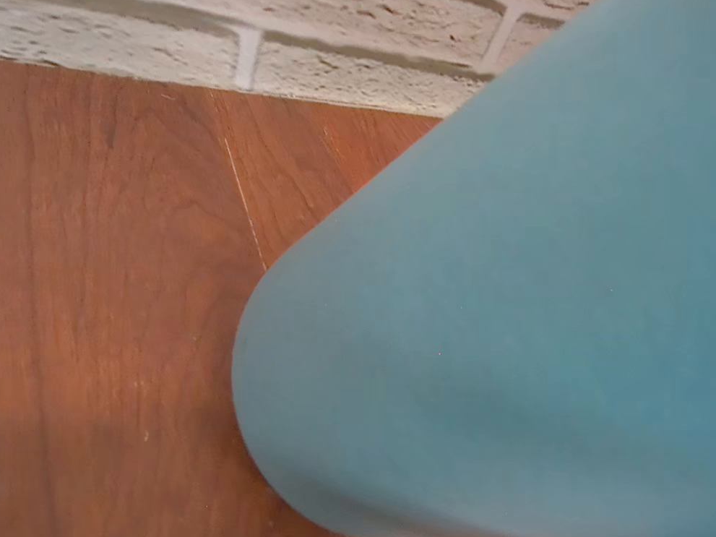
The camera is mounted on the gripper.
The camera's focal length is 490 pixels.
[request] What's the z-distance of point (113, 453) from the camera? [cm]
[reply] Approx. 15.6 cm.
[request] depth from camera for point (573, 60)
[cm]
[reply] Approx. 6.3 cm.
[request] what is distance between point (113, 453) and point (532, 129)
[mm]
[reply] Approx. 150 mm.
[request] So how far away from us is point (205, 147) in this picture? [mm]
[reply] Approx. 249 mm.
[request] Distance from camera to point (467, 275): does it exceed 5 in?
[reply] No.
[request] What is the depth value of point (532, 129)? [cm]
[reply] Approx. 6.5 cm.
